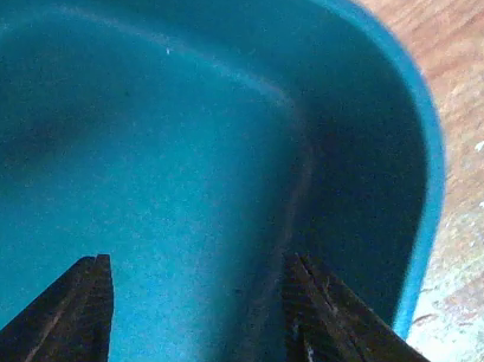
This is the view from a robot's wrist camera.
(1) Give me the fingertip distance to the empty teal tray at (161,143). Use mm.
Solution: From the fingertips, the distance to the empty teal tray at (161,143) comes to 83 mm.
